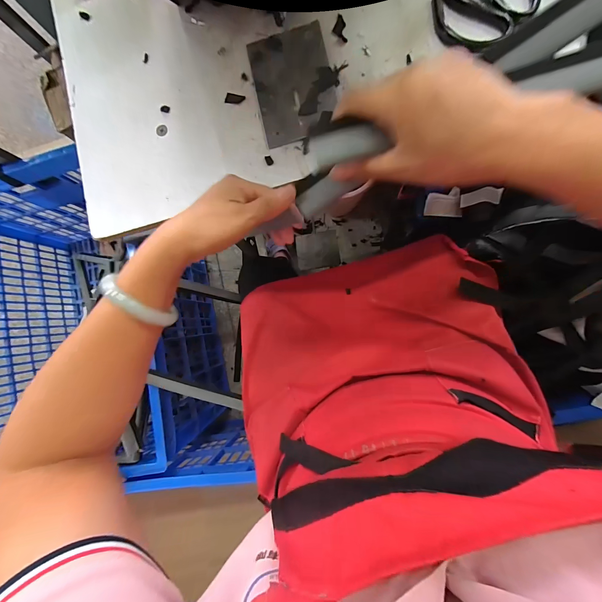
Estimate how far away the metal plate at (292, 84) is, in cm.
32.9
